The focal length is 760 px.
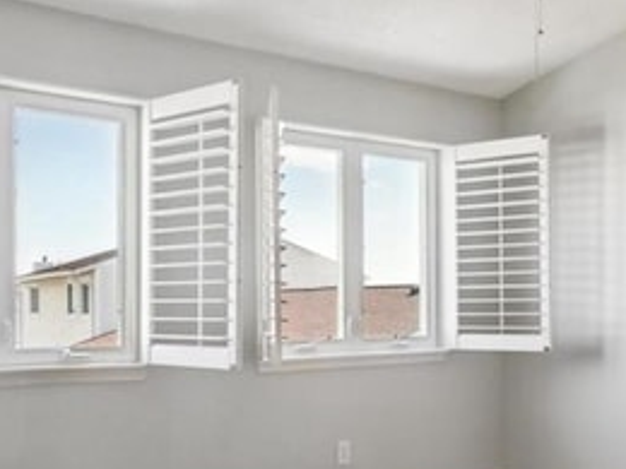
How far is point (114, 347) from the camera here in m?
3.51

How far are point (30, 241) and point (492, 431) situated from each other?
2858 mm

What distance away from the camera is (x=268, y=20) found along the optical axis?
3685mm

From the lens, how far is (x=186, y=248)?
338 cm

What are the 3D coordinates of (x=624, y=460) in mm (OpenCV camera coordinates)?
(1656, 1198, 3810)

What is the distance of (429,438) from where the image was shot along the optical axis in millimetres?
4313

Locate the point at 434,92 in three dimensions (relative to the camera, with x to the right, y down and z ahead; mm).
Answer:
(728, -822, 4545)

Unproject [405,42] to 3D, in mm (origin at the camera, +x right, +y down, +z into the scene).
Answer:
(486, -969, 3983)

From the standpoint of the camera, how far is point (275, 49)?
13.0 feet

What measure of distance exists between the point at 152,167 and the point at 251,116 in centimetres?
58

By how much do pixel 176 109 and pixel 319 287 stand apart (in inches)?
47.3

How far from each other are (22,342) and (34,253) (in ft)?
1.26

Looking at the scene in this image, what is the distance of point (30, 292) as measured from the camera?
3.36 meters

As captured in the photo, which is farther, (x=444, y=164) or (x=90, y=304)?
(x=444, y=164)

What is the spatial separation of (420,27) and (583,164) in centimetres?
122

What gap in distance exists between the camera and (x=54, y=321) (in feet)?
11.2

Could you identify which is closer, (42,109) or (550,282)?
(42,109)

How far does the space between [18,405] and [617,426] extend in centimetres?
293

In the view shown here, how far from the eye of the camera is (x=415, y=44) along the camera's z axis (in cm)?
402

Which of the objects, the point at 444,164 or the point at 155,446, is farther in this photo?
the point at 444,164

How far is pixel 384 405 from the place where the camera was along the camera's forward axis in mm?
4160
